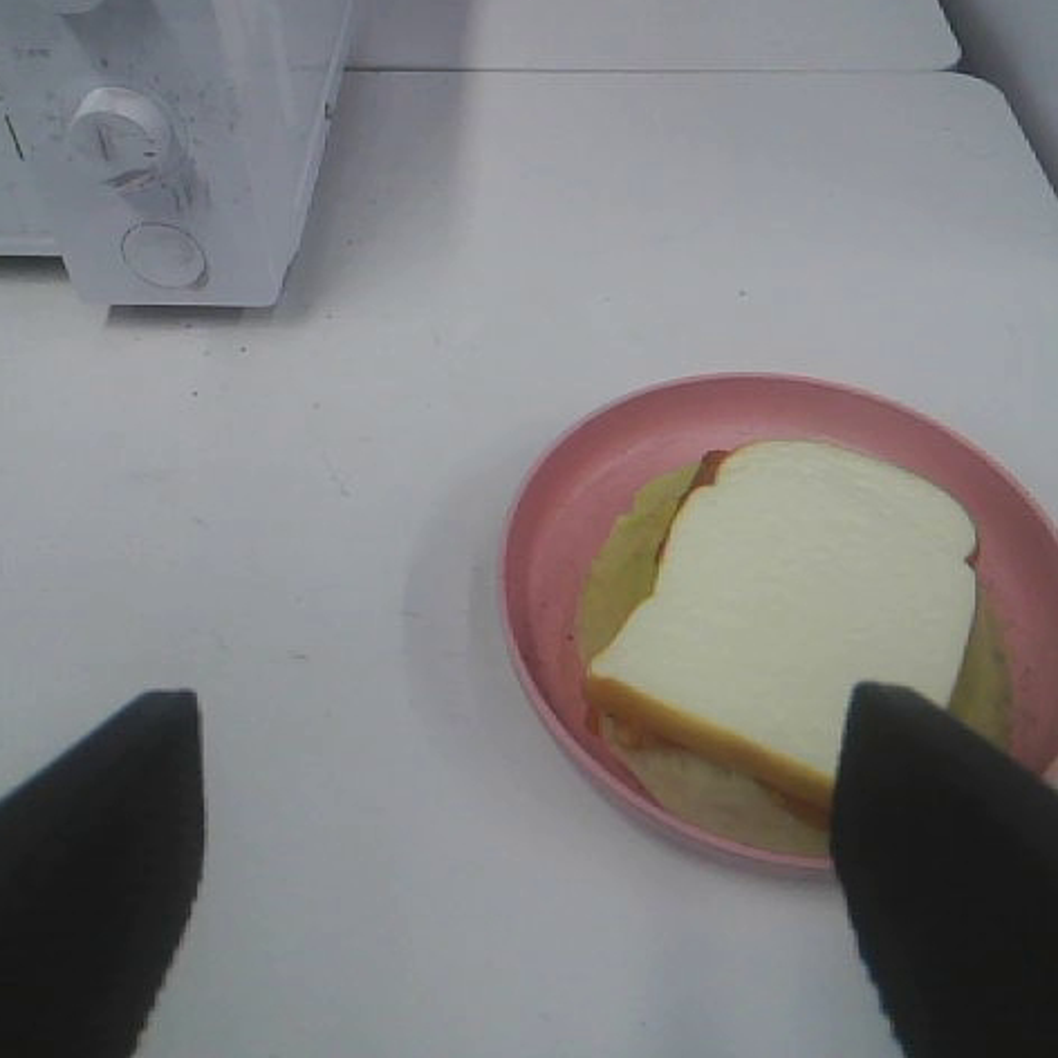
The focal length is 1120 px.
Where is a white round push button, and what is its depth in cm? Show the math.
Location: (164, 256)
Endpoints: (124, 255), (205, 255)
Size in pixels = 205 − 124 = 81 px
Physical size ≈ 3.6 cm
Depth = focal length × physical size / size in pixels = 1120 × 3.6 / 81 = 49.8 cm
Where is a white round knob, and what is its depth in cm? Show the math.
Location: (119, 128)
Endpoints: (95, 166), (154, 101)
Size in pixels = √((154 − 95)² + (166 − 101)²) = 88 px
Physical size ≈ 3.5 cm
Depth = focal length × physical size / size in pixels = 1120 × 3.5 / 88 = 44.5 cm
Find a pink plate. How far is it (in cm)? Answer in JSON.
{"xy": [651, 431], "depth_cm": 46.5}
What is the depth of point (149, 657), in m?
0.415
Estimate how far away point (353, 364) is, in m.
0.520
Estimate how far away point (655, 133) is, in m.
0.648
